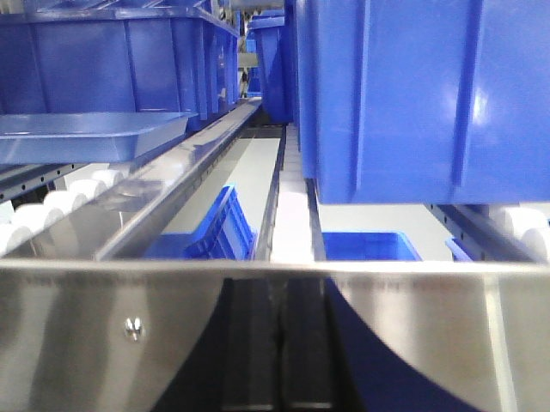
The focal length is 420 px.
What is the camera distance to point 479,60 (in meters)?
0.253

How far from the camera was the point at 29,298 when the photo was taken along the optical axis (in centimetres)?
19.4

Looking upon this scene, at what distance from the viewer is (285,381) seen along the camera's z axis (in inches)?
3.00

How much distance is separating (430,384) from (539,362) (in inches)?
5.94

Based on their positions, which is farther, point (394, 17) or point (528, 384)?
point (394, 17)

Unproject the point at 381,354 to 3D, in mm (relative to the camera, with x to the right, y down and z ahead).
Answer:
(20, 30, 78)

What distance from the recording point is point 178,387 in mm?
71

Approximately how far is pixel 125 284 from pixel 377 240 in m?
0.859

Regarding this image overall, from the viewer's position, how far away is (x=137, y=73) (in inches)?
24.46

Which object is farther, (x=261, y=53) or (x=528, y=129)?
(x=261, y=53)

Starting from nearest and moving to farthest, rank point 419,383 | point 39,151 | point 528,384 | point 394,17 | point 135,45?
point 419,383 → point 528,384 → point 394,17 → point 39,151 → point 135,45

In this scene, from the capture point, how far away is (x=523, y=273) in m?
0.187

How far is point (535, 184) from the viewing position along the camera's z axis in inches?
11.02

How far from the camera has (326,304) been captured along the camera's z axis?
9.9 centimetres

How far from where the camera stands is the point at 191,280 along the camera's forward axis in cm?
18.8

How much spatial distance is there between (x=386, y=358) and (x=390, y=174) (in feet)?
0.715

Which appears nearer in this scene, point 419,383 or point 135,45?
point 419,383

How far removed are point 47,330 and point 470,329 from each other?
0.614 ft

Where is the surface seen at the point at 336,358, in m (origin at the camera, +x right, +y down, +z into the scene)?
(0.012, 0.032, 0.082)

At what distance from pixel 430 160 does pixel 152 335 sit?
0.200 m

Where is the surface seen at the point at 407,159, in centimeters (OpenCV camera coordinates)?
(8.8, -2.1, 27.9)

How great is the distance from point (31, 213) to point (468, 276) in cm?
26.8

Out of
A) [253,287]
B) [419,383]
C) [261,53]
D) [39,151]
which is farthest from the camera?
[261,53]
